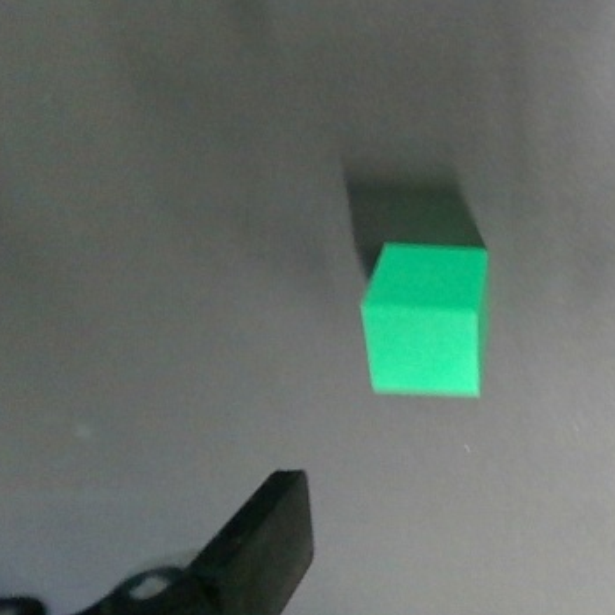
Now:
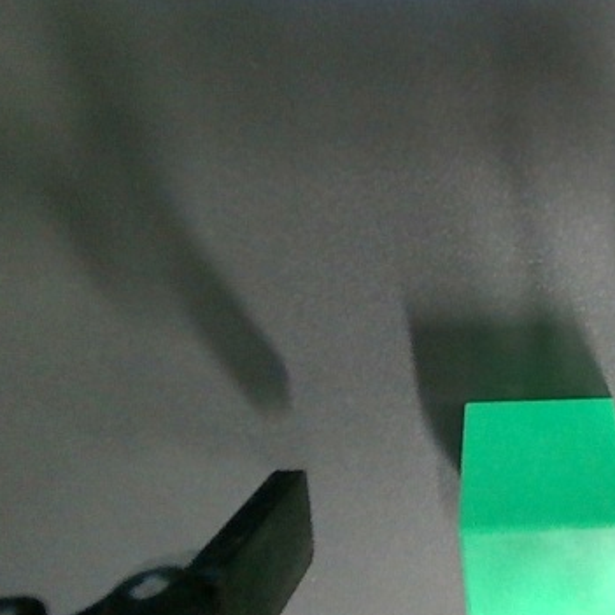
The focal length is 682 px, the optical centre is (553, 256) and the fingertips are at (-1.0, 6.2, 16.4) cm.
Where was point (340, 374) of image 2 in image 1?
[298, 214]
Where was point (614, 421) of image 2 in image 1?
[484, 260]
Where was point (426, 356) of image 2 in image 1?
[358, 206]
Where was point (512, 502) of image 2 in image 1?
[400, 294]
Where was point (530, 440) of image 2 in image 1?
[422, 266]
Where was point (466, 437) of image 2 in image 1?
[379, 262]
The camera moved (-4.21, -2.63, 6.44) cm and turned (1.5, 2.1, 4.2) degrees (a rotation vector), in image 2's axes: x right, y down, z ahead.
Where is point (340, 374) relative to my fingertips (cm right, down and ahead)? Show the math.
Match in image 1: (298, 214)
Lens distortion: small
Without the rotation = (298, 214) rotated by (-1.5, -2.1, -4.2) degrees = (268, 251)
Shift in y = 251 - 374 = -123 px
Pixels from centre = 251 - 256 = -5 px
Depth = (focal length × move down - pixels from centre × move ahead) / shift = (682 × (-2.63) - (-5) × 6.44) / (-123) = (-1793.66 - (-32.2)) / (-123) = -1761.46 / (-123) = 14.3 cm
Right of the camera = (x - centre x) × depth / focal length = (340 - 553) × 14.3 / 682 = -4.5 cm
Down from the camera = (y - centre y) × depth / focal length = (374 - 256) × 14.3 / 682 = 2.5 cm
From the fingertips = (right, down, depth) - fingertips = (-4.5, 2.5, 14.3) - (-1.0, 6.2, 16.4) = (-3.5, -3.7, -2.1) cm
Between the fingers? no
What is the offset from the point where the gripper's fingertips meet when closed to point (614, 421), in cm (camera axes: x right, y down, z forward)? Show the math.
Match in image 1: (484, 260)
Lens distortion: small
Without the rotation = (484, 260) rotated by (-1.5, -2.1, -4.2) degrees = (460, 284)
Shift in x = 460 - 614 = -154 px
Pixels from centre = 460 - 553 = -93 px
Depth = (focal length × move right - pixels from centre × move ahead) / shift = (682 × (-4.21) - (-93) × 6.44) / (-154) = (-2871.22 - (-598.92)) / (-154) = -2272.3 / (-154) = 14.8 cm
Right of the camera = (x - centre x) × depth / focal length = (614 - 553) × 14.8 / 682 = 1.3 cm
Down from the camera = (y - centre y) × depth / focal length = (421 - 256) × 14.8 / 682 = 3.6 cm
From the fingertips = (right, down, depth) - fingertips = (1.3, 3.6, 14.8) - (-1.0, 6.2, 16.4) = (2.3, -2.6, -1.6) cm
Between the fingers? no
